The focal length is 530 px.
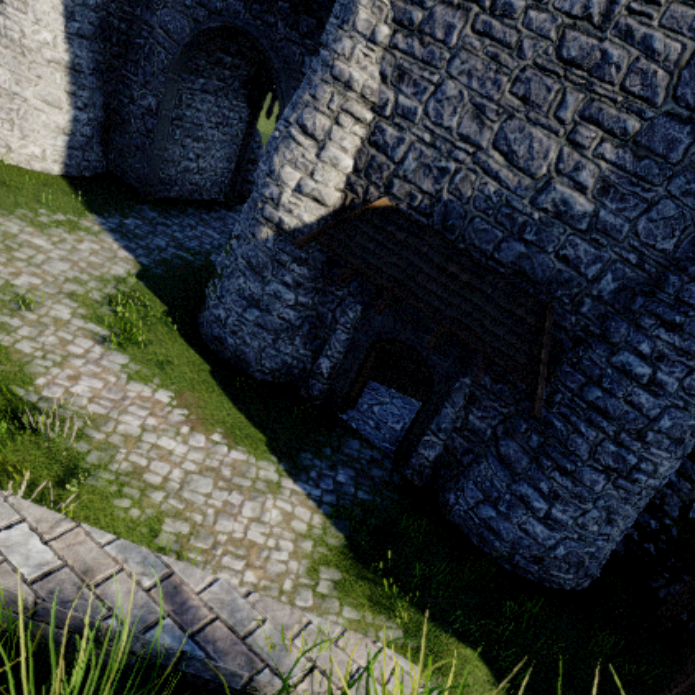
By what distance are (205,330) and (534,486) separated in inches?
355

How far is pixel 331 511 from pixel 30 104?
15918mm

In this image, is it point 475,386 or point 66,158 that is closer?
point 475,386

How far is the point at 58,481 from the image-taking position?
9.10 m

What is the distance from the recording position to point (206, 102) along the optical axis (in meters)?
20.1

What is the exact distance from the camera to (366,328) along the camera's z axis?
12.6 meters

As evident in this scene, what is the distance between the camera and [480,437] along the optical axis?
37.6 ft

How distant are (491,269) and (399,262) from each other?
1.90 m

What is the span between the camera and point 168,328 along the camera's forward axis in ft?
45.9

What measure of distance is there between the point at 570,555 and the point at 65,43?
19.9 m

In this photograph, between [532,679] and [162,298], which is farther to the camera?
[162,298]

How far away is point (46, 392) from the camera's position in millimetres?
10673

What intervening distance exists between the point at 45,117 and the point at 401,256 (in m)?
13.7

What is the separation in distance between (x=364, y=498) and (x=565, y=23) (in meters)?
9.64

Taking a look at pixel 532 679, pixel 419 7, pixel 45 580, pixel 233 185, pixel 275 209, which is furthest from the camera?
pixel 233 185

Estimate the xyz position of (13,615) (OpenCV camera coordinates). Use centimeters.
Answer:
(-166, 136, 280)

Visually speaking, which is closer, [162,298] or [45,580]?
[45,580]

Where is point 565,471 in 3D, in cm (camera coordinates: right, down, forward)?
(427, 244, 970)

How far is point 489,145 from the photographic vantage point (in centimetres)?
1013

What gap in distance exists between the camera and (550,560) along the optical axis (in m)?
10.0

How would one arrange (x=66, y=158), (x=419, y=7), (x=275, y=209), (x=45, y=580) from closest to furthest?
(x=45, y=580)
(x=419, y=7)
(x=275, y=209)
(x=66, y=158)

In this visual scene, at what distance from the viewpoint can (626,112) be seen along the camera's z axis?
8739mm

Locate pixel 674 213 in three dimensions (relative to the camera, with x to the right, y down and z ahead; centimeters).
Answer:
(564, -229, 859)
